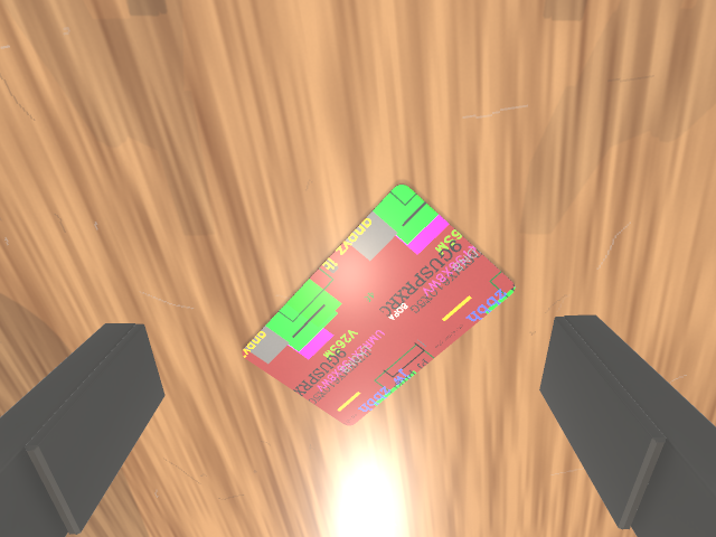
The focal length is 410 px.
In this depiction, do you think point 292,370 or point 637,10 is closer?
point 637,10

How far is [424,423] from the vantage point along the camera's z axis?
16.3 cm

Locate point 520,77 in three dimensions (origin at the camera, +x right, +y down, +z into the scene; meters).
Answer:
(0.044, -0.051, 0.110)

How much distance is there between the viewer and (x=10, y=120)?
4.64 inches

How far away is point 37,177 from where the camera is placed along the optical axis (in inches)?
4.92

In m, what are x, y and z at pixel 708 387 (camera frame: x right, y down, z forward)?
(0.130, 0.044, 0.152)

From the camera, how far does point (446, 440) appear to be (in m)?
0.17

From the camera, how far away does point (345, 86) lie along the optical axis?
0.367 ft

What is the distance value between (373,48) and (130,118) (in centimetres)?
7.1

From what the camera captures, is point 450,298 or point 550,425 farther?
point 550,425

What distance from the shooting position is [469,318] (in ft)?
0.46

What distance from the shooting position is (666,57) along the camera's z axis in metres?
0.11

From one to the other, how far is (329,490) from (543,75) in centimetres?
17.8

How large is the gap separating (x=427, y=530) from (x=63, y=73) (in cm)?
22.5

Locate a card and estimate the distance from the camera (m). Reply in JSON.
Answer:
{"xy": [378, 309], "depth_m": 0.140}

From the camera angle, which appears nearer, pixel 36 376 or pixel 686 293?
pixel 686 293

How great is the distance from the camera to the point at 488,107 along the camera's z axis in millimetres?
113
